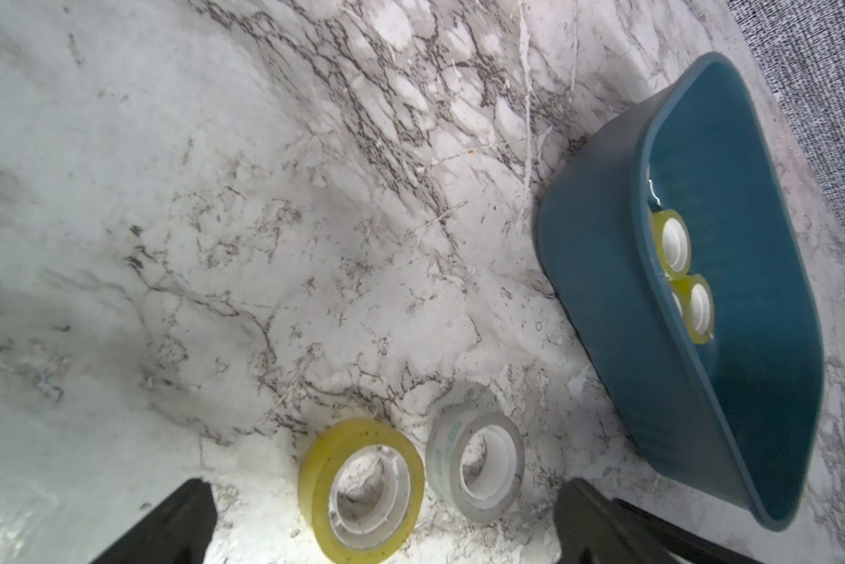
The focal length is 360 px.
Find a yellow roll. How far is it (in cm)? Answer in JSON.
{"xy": [358, 542], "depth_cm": 13.5}
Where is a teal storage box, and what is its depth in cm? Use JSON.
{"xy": [717, 407], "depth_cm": 17.1}
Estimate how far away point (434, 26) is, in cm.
18.5
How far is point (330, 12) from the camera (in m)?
0.157
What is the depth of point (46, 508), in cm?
10.5
